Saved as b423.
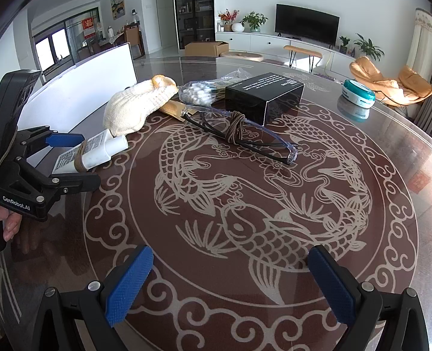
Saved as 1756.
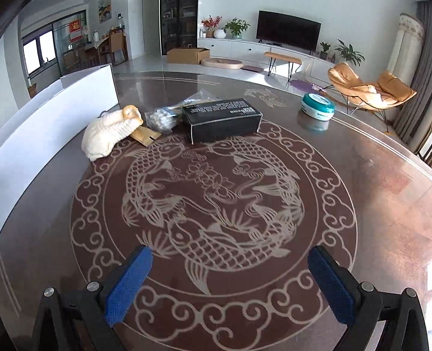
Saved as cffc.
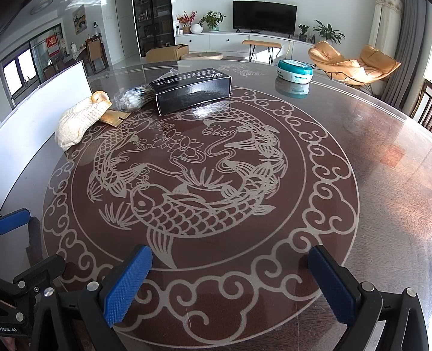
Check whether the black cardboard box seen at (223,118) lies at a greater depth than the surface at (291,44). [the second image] no
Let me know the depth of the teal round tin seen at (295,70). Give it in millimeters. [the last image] 284 millimeters
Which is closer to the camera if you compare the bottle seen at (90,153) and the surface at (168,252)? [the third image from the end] the surface at (168,252)
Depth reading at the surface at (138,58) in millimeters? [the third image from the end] 3216 millimeters
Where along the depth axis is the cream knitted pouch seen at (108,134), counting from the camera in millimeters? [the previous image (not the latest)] 224 millimeters
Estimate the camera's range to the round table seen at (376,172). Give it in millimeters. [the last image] 149 millimeters
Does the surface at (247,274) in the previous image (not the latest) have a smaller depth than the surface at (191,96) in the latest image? yes
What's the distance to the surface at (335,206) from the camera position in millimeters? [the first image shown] 127 millimeters
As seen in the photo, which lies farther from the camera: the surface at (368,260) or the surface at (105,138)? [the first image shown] the surface at (105,138)
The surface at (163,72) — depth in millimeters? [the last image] 379 millimeters
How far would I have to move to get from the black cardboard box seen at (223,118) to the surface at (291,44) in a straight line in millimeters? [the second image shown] 2762 millimeters
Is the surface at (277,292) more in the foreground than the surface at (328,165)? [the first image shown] yes
